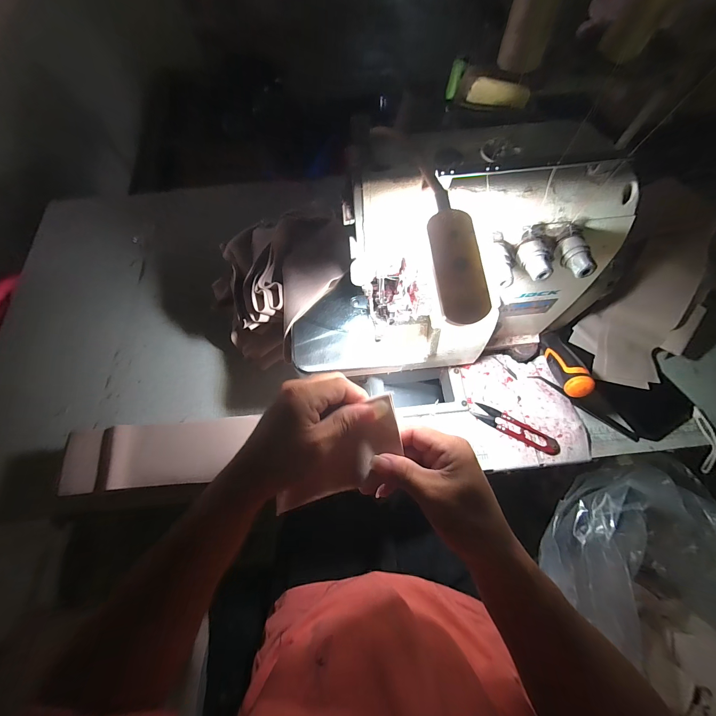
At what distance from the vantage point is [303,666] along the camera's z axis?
29.1 cm

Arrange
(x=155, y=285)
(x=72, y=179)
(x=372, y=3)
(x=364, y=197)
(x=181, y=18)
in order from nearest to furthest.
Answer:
(x=364, y=197) < (x=155, y=285) < (x=72, y=179) < (x=181, y=18) < (x=372, y=3)

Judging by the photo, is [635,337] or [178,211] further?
[178,211]

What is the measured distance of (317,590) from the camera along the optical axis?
0.41 meters

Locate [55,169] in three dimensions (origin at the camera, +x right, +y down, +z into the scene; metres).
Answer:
(-1.022, -0.638, 1.025)

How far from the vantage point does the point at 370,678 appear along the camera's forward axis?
25.9cm

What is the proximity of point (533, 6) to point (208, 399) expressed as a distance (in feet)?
2.01

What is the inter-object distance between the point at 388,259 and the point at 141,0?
7.752 feet

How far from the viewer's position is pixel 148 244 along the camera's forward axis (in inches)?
19.59

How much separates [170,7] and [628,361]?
2669mm

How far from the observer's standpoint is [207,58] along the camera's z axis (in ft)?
6.42

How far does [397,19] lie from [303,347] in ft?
8.66

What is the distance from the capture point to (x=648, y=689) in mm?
211

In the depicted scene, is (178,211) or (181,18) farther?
(181,18)

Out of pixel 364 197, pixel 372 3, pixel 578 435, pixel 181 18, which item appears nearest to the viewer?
pixel 364 197

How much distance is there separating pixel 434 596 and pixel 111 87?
6.628 feet

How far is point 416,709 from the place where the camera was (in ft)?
0.71

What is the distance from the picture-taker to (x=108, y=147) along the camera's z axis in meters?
1.27

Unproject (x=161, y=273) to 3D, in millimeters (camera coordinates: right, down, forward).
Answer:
(-315, -136, 487)

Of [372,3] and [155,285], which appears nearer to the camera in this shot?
[155,285]

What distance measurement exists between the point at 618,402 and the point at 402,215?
14.69 inches

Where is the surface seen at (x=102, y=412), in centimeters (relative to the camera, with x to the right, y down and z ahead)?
(-33.6, 7.2, 39.9)

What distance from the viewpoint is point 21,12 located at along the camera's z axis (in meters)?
0.90
